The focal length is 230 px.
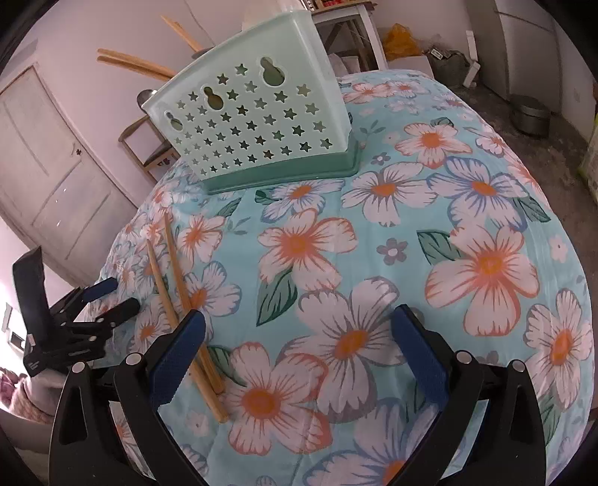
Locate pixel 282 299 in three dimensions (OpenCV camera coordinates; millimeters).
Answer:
(-8, 31, 132)

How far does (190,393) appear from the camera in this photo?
11.1 centimetres

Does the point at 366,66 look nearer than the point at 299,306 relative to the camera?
No

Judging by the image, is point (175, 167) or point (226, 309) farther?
point (175, 167)

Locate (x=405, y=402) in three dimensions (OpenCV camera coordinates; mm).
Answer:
(47, 67, 74)

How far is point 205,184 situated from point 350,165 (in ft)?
0.565

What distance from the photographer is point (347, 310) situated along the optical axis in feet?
0.373

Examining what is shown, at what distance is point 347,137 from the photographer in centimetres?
17.6

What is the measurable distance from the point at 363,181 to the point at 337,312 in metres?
0.103

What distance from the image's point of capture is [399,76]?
0.853ft

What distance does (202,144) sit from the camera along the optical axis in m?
0.201

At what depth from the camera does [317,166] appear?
19.0 cm

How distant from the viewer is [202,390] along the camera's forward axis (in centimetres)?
10.6

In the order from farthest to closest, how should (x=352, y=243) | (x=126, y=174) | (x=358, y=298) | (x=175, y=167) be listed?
(x=126, y=174) > (x=175, y=167) > (x=352, y=243) > (x=358, y=298)

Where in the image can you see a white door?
(52, 161)

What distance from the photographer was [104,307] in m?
0.211

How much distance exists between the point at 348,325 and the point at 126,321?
0.689 feet

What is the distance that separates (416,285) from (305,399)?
0.260ft
